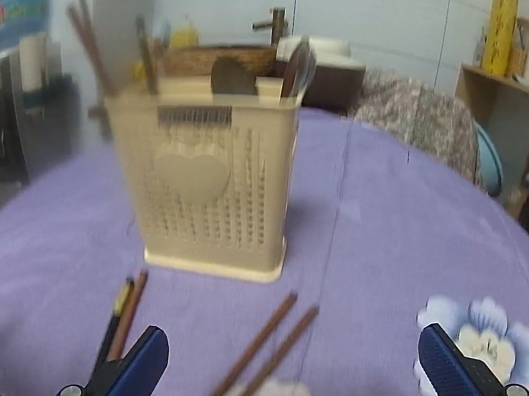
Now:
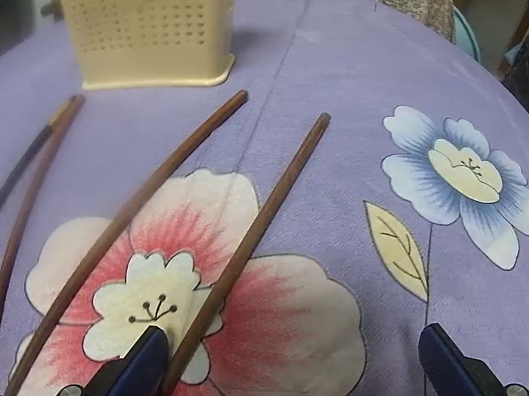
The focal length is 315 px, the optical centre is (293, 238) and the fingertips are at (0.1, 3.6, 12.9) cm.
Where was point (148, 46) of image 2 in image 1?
[211, 237]
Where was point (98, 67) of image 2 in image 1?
[161, 242]
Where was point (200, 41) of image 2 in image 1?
[260, 240]
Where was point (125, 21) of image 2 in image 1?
[189, 210]
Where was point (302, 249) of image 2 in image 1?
out of view
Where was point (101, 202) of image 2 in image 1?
out of view
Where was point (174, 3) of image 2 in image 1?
[236, 205]
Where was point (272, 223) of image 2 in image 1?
out of view
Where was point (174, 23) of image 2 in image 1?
[236, 222]
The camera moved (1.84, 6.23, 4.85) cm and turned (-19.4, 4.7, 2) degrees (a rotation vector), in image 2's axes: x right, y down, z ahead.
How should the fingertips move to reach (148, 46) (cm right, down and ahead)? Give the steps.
Same point in image 1: (211, 237)
Lens distortion: too large to triangulate
Depth by eye ≈ 18.0 cm
Right of the camera ≈ -10.6 cm
Down from the camera ≈ -14.1 cm
Offset = (right, down, depth) - fingertips = (-10.6, -14.1, 18.0) - (0.1, 3.6, 12.9) = (-10.7, -17.7, 5.1) cm
Between the fingers? no
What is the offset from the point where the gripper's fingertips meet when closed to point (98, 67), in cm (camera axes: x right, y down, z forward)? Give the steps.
Same point in image 1: (161, 242)
Lens distortion: too large to triangulate
Depth by eye ≈ 18.8 cm
Right of the camera ≈ -15.6 cm
Down from the camera ≈ -13.8 cm
Offset = (right, down, depth) - fingertips = (-15.6, -13.8, 18.8) - (0.1, 3.6, 12.9) = (-15.7, -17.4, 5.9) cm
Between the fingers? no
